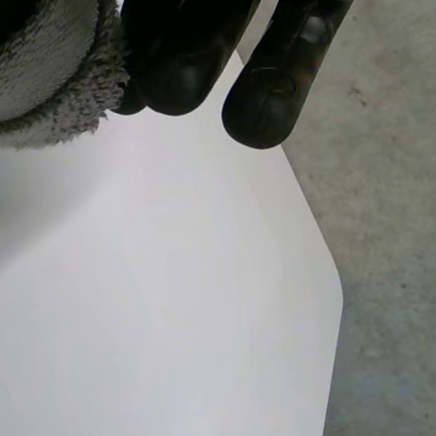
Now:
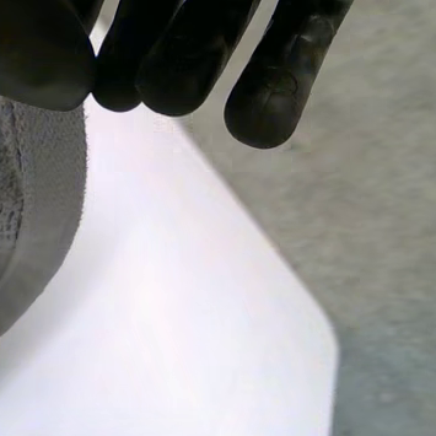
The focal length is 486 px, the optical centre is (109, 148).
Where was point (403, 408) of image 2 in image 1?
[386, 365]
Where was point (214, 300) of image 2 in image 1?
[255, 229]
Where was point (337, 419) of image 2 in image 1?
hidden
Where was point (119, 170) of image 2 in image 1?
hidden
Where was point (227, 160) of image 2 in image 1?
hidden
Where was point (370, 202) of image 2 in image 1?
[417, 163]
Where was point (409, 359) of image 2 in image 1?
[407, 322]
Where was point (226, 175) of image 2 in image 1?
hidden
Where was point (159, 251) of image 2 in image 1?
[214, 167]
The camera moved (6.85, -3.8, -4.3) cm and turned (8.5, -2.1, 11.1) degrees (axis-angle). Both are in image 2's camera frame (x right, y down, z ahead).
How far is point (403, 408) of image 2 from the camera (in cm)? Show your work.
Same point in image 1: (386, 365)
Lens distortion: small
Without the rotation = (386, 365) rotated by (-8.5, 2.1, -11.1) degrees = (480, 397)
Parallax in x = 480 - 403 = 77 px
Pixels from centre = 480 - 109 = 371 px
Depth = (focal length * move right - pixels from centre * move ahead) / parallax = (486 * 6.85 - 371 * (-4.3)) / 77 = (3329.1 - (-1595.3)) / 77 = 4924.4 / 77 = 64.0 cm
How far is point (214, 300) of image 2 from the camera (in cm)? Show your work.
Same point in image 1: (255, 229)
Lens distortion: small
Without the rotation = (255, 229) rotated by (-8.5, 2.1, -11.1) degrees = (300, 273)
Parallax in x = 300 - 214 = 86 px
Pixels from centre = 300 - 109 = 191 px
Depth = (focal length * move right - pixels from centre * move ahead) / parallax = (486 * 6.85 - 191 * (-4.3)) / 86 = (3329.1 - (-821.3)) / 86 = 4150.4 / 86 = 48.3 cm
